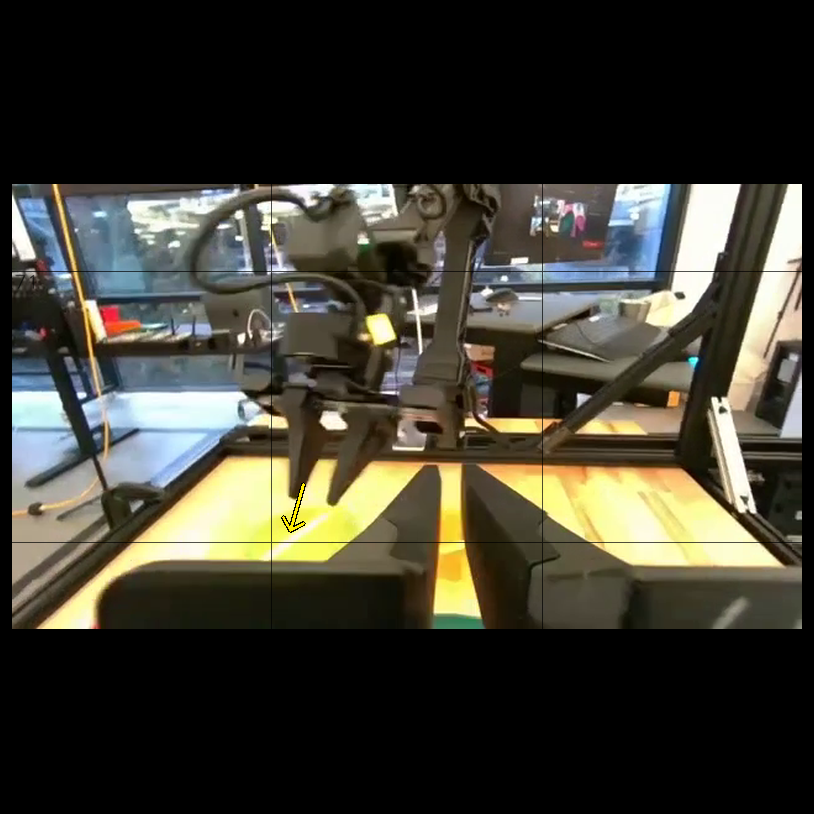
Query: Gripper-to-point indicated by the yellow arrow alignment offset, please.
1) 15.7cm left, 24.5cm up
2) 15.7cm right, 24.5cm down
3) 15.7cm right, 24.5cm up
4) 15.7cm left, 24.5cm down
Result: 4
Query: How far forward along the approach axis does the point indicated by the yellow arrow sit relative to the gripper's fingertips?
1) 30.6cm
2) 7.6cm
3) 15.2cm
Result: 1
